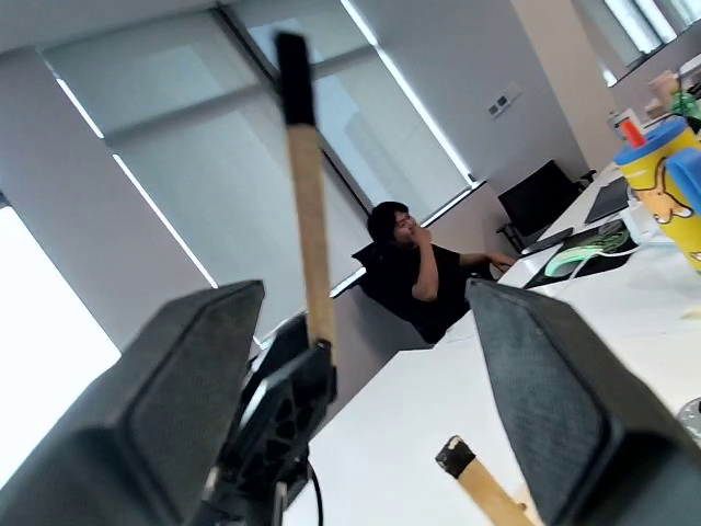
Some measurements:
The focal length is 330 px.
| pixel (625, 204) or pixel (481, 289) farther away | pixel (625, 204) |
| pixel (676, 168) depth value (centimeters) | 38 |
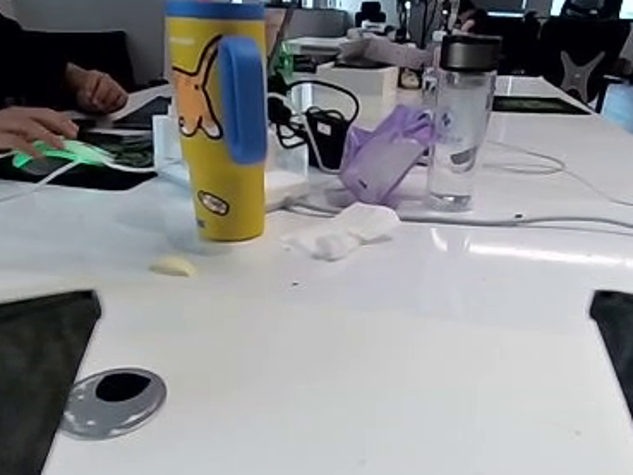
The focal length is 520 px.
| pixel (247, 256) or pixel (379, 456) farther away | pixel (247, 256) |
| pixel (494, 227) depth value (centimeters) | 55 |
